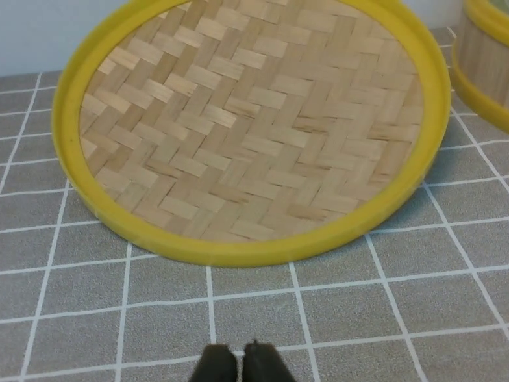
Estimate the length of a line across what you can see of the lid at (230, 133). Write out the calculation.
True span ~ 24.6 cm
Edge pixels: (52, 133), (443, 133)
Apparent span = 443 - 52 = 391 px
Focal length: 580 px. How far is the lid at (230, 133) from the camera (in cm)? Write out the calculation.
Distance from the camera = focal length * true span / apparent span = 580 * 24.6 / 391 = 36.5 cm
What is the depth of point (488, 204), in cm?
35.4
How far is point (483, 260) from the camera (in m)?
0.320
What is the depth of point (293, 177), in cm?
36.7
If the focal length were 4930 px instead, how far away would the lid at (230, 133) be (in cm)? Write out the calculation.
Distance from the camera = focal length * true span / apparent span = 4930 * 24.6 / 391 = 310.2 cm
